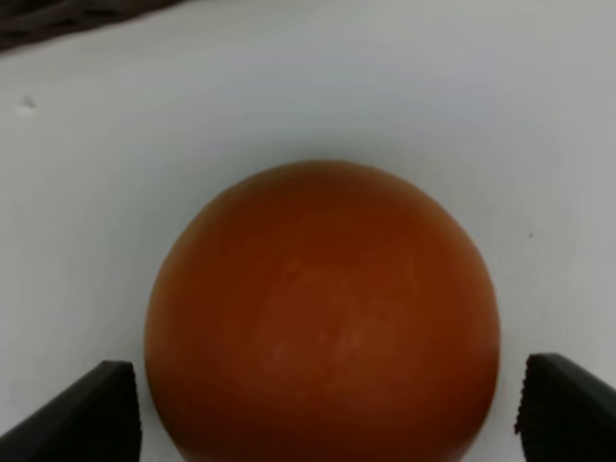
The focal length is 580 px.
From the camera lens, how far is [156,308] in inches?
4.11

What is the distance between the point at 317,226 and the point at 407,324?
21 mm

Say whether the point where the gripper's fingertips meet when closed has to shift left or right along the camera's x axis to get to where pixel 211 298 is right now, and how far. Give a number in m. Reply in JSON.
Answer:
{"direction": "left", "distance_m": 0.020}

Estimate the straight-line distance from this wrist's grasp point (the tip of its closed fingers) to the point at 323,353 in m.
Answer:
0.038

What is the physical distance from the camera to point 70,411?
9.7 cm

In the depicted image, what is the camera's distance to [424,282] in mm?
93

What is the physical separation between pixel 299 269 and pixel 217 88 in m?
0.064

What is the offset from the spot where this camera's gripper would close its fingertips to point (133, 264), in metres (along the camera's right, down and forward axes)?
(-0.044, -0.024, 0.009)

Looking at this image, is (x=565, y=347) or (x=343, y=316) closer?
(x=343, y=316)

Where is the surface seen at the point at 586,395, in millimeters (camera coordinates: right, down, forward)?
(46, 27, 99)

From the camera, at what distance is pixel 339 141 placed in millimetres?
138

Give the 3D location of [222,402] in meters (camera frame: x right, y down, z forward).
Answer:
(-0.014, 0.026, 0.092)

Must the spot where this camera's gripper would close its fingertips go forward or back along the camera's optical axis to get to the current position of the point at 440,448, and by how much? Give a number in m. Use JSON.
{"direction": "back", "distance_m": 0.028}

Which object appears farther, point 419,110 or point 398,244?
point 419,110

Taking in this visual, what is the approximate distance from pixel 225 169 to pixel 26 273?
0.050m

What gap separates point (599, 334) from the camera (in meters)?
0.138

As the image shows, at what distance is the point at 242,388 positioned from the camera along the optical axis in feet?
0.297

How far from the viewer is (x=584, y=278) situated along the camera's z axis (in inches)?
5.49

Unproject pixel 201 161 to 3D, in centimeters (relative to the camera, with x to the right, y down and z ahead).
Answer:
(-2.6, -1.7, 13.6)

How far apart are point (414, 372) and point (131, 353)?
70 mm

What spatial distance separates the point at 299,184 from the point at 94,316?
0.063m

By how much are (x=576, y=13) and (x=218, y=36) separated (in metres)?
0.087

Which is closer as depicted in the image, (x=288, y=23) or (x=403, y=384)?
(x=403, y=384)

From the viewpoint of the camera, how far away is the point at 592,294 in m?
0.139

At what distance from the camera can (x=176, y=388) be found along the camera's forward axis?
0.319 feet
